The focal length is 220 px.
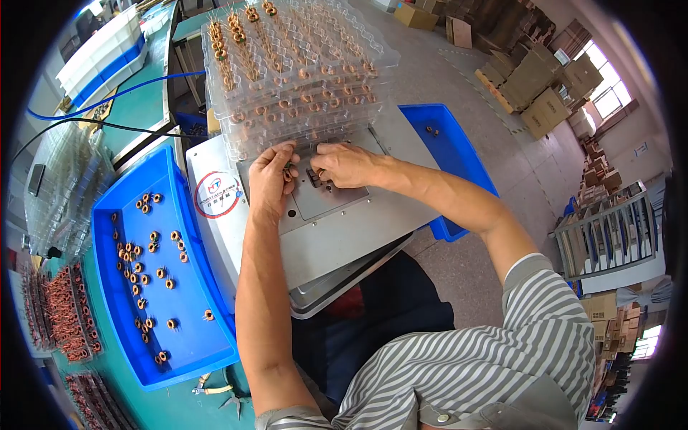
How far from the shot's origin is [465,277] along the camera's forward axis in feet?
3.861

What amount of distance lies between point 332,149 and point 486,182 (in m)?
0.544

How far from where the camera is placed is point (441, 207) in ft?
1.079

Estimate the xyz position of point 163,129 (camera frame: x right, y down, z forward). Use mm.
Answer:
(-510, -273, 422)

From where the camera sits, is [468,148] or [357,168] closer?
[357,168]

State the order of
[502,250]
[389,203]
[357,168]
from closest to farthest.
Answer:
[502,250] → [357,168] → [389,203]

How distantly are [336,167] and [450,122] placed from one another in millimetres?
544

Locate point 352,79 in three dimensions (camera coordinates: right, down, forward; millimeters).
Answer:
(15, -244, 311)

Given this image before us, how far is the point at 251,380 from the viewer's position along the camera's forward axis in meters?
0.228

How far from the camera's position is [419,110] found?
0.639 m

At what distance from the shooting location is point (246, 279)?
0.282 m

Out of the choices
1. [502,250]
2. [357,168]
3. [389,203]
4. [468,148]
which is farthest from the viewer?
[468,148]

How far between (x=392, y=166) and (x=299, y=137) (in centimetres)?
17.9

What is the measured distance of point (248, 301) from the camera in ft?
0.883

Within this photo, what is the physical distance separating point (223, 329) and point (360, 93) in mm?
445

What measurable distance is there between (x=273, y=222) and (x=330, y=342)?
1.020 feet

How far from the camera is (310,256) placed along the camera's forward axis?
0.358 meters

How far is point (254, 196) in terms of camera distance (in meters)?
0.314

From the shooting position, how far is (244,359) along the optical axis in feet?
0.800

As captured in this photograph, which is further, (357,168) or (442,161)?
(442,161)

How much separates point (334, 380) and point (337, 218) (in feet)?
1.133

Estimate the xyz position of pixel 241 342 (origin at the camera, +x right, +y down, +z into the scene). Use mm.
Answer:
(-140, 163, 250)
